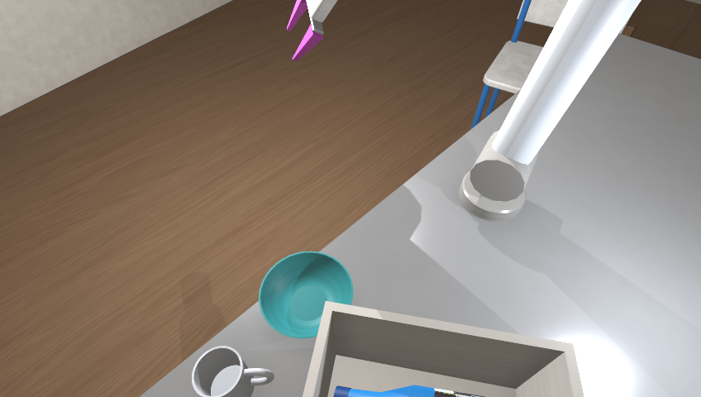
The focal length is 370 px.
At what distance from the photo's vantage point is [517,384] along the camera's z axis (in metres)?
0.54

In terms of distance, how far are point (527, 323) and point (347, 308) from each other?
353 millimetres

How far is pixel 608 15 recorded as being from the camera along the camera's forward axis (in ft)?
1.51

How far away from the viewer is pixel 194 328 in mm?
1319

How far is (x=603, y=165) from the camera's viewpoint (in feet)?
2.88

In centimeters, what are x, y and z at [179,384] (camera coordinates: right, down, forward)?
(-26.1, 28.3, 56.1)

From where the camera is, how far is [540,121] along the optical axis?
0.60m

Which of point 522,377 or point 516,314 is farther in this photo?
point 516,314

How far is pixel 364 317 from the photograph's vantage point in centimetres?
45.8

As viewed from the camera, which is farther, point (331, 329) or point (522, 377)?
point (522, 377)

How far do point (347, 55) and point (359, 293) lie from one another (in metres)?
2.26

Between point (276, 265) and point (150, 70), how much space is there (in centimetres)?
238.2

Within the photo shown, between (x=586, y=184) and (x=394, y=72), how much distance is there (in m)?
1.82

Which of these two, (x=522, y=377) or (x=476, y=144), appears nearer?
(x=522, y=377)

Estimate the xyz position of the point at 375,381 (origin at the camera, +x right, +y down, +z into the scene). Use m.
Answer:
(0.039, 0.280, 0.562)

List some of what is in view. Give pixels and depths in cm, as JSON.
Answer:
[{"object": "mug", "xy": [225, 374], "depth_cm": 56.7}, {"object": "bowl", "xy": [302, 292], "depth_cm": 65.7}]

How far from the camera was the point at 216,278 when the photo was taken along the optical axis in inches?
57.12

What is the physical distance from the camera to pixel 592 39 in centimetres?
48.5
